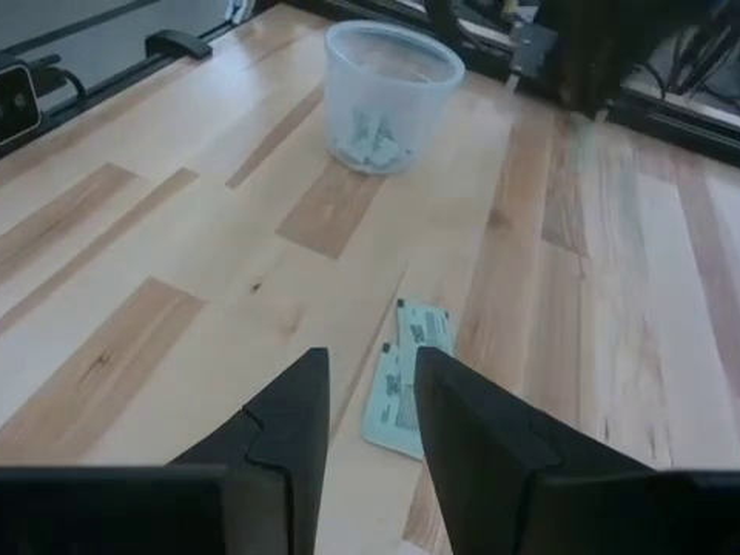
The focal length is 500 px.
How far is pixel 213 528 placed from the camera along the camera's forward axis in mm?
35

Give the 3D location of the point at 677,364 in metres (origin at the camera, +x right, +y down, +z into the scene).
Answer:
(0.200, 0.057, 0.344)

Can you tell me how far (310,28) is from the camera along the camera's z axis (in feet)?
1.954

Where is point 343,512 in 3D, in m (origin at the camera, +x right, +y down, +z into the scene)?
(-0.012, 0.103, 0.218)

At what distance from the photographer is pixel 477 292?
342 millimetres

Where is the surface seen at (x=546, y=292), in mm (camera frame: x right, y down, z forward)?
(122, 10, 361)

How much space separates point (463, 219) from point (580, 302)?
0.103 m

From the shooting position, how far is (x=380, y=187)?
1.309ft

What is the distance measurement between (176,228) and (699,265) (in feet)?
1.363

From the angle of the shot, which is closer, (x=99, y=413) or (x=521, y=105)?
(x=99, y=413)

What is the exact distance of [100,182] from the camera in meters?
0.321

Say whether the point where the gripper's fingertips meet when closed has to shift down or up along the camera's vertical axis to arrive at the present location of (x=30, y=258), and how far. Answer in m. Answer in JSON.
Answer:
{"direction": "up", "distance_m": 0.030}

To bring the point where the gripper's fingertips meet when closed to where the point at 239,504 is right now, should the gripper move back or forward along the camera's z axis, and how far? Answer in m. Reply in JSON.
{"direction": "back", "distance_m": 0.073}

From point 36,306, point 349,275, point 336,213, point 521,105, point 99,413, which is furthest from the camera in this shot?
point 521,105

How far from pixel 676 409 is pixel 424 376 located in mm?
283

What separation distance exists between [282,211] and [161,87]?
187 mm

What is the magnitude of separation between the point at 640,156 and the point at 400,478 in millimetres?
483

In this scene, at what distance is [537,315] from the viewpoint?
34.2 cm

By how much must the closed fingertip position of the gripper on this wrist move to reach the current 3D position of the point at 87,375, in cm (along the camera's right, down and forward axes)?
(-13.6, 2.8, 11.8)

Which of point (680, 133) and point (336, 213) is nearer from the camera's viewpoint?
point (336, 213)

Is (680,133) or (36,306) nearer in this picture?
(36,306)

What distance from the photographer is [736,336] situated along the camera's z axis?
1.254ft

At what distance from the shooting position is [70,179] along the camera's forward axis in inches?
12.41

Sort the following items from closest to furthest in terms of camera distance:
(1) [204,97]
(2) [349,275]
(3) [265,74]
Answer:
(2) [349,275]
(1) [204,97]
(3) [265,74]

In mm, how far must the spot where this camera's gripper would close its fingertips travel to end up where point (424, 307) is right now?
211

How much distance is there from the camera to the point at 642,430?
11.69 inches

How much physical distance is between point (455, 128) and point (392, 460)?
35.8 centimetres
